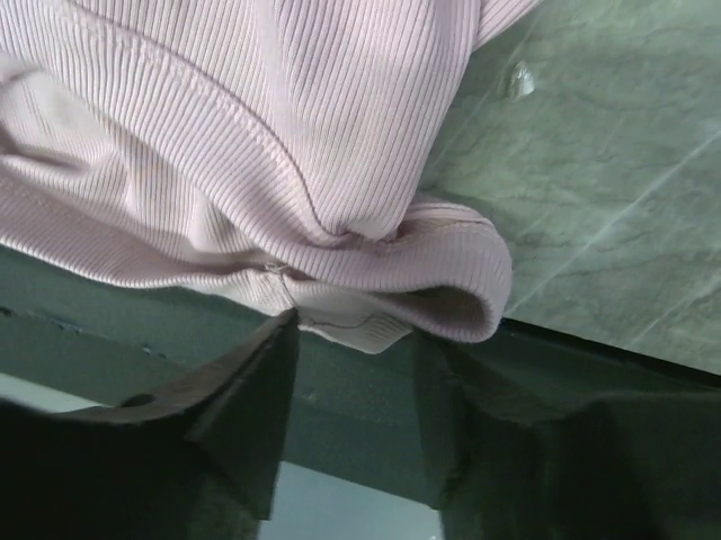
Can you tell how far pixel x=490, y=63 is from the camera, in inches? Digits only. 4.4
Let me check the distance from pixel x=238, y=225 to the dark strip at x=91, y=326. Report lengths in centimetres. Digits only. 11.7
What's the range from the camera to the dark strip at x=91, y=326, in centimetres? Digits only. 20.2
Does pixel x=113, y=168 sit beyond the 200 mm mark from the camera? No.
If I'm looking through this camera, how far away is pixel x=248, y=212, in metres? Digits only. 0.134
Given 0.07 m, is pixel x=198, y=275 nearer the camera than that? No.
